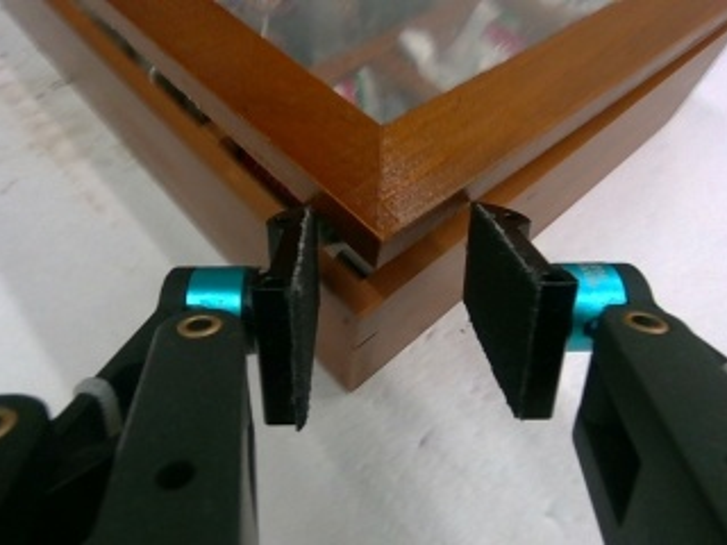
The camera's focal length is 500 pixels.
<question>Is the spot at pixel (39, 91) less than 28 centimetres out from the lens?</question>
<answer>Yep</answer>
<question>The spot at pixel (96, 78) and the spot at pixel (335, 110): which one is nearer to the camera?</question>
<answer>spot at pixel (335, 110)</answer>
<question>is the camera less than 7 centimetres away from the spot at pixel (128, 260)</question>
<answer>Nope</answer>
<question>Checking: how far is the spot at pixel (450, 244) from my camera right now, in centimetres? Just the number.</question>
<answer>10.4</answer>
<question>Which object has the greater depth, the spot at pixel (560, 110) or the spot at pixel (689, 60)?</question>
<answer>spot at pixel (689, 60)</answer>
<question>How far apart are the spot at pixel (96, 78) and the spot at pixel (335, 110) in real space, point to point, in centimetres? Just the number.</question>
<answer>10.3</answer>
